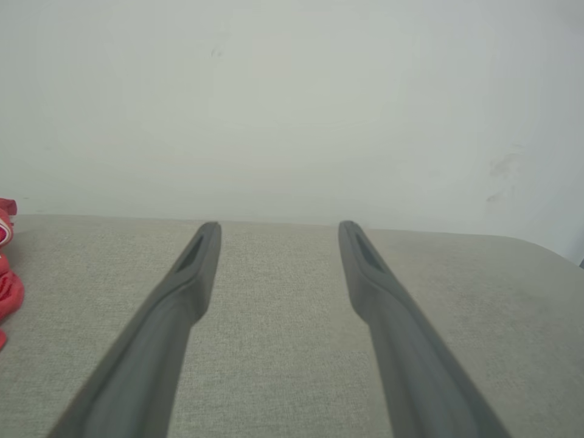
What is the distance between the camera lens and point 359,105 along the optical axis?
0.63m

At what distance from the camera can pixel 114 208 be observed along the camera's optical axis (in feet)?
2.06

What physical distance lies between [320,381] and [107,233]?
333 millimetres

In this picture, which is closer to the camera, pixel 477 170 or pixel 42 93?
pixel 42 93

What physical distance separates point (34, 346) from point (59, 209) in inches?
19.20

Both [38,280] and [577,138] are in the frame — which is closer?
[38,280]

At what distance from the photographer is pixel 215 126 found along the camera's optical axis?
59.2 centimetres

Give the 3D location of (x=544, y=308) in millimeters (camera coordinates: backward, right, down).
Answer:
(-389, 339, 120)

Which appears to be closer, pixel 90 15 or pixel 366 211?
pixel 90 15

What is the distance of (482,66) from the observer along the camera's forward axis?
0.64m

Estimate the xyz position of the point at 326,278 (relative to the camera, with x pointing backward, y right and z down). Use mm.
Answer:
(-371, 43, 74)

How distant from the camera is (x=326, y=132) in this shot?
0.64 meters

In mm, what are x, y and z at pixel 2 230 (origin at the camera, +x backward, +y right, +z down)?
(-288, -297, 13)

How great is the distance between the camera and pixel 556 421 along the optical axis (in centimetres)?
24.5

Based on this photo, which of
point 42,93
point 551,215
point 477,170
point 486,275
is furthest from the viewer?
point 551,215

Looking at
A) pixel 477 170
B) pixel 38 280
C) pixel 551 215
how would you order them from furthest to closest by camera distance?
pixel 551 215 → pixel 477 170 → pixel 38 280

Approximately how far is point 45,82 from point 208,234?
25.04 inches

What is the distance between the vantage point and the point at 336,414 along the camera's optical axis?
0.23 m

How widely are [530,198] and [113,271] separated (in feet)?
3.35

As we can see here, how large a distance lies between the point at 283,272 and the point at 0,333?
0.871 ft

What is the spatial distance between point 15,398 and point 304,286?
0.26 m

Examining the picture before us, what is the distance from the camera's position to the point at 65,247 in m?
0.35

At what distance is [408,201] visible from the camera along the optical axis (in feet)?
2.49
